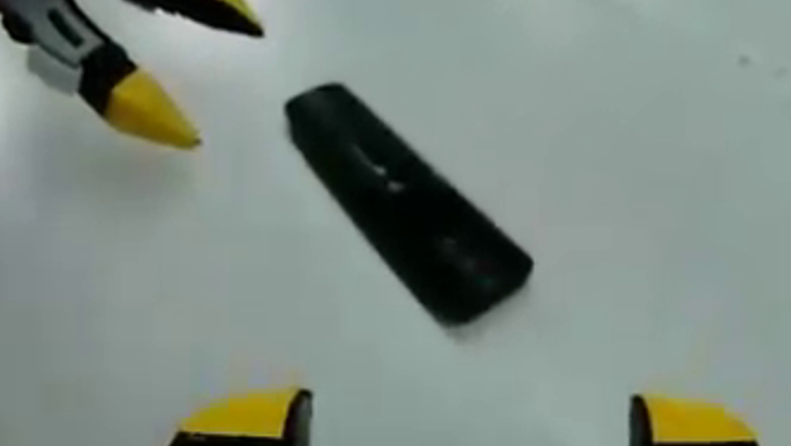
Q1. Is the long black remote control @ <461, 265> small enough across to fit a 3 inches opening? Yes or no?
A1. Yes

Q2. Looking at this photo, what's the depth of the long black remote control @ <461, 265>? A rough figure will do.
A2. Maybe 0.18 meters.

